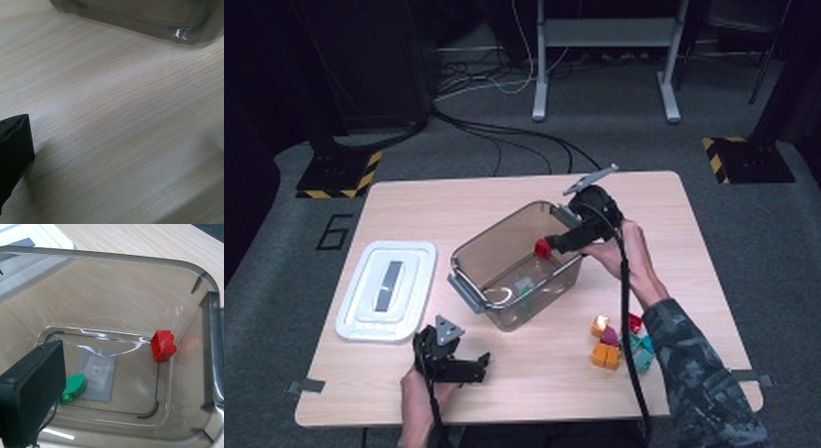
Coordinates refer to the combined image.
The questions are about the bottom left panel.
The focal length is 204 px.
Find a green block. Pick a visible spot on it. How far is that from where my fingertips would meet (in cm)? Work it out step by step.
Where the fingertips would meet: at (148, 347), depth ≈ 11.2 cm
Green block: at (74, 387), depth ≈ 23.3 cm
Forward = object depth - fingertip depth = 23.3 - 11.2 = 12.1 cm
Right of the fingertips ≈ -7.6 cm
Down from the fingertips ≈ 5.3 cm
Distance = √(forward² + right² + down²) = √(12.1² + (-7.6)² + 5.3²) = 15.2 cm
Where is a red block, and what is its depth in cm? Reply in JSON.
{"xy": [162, 346], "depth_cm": 25.2}
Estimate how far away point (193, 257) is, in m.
0.379
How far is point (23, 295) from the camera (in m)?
0.244
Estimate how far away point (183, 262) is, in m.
0.191
